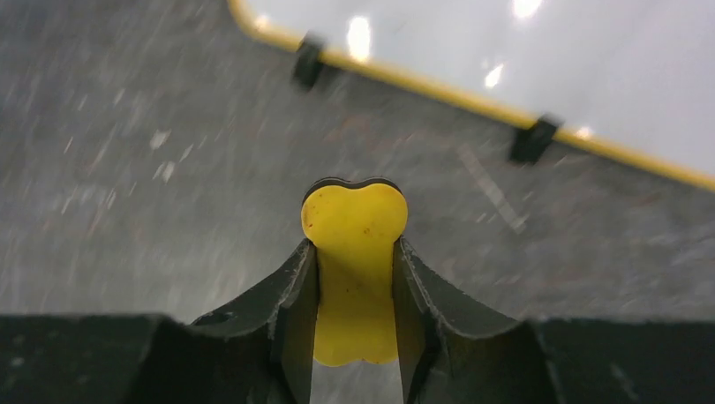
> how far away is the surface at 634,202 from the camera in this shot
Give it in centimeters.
25.4 cm.
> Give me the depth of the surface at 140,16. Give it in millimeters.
287 mm.
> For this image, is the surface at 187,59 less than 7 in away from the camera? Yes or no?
No.
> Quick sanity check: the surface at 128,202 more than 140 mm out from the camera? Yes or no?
Yes.
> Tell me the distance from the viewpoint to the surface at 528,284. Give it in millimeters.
245 mm.
